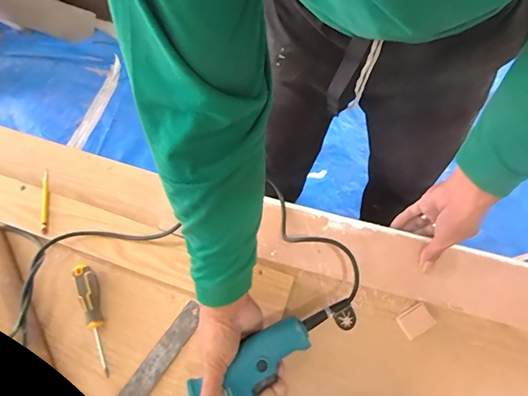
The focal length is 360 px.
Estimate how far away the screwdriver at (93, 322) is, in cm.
52.6
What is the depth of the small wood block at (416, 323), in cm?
54.3
